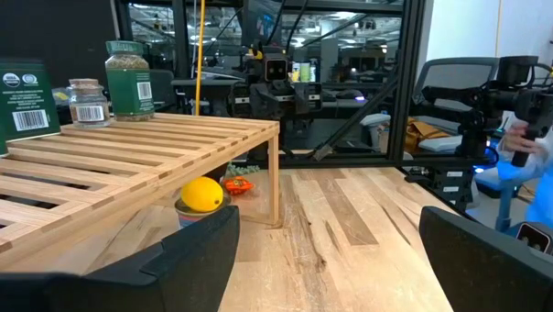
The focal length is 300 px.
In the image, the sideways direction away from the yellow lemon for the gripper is right.
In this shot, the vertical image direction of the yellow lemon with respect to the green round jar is down.
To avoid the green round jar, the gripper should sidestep right.
